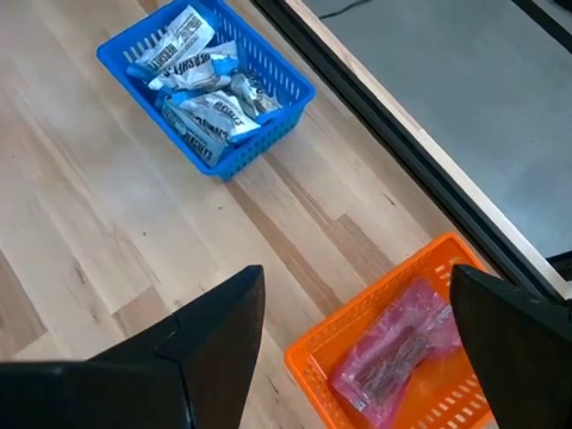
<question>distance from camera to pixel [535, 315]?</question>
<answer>0.069 meters</answer>
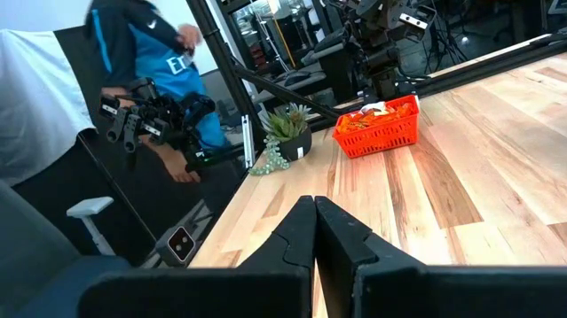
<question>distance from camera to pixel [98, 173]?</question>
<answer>2.038 meters</answer>
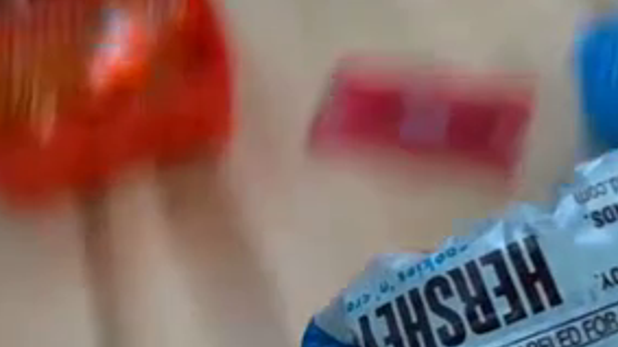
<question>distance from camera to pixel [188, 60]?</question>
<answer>0.391 meters</answer>
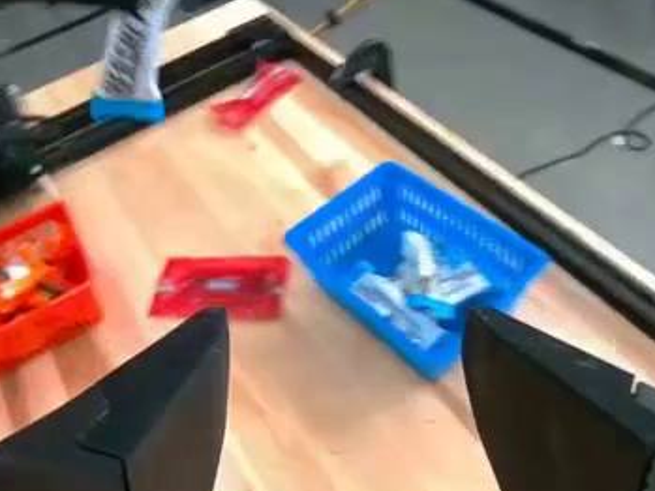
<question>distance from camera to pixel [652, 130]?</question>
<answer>1.783 meters</answer>
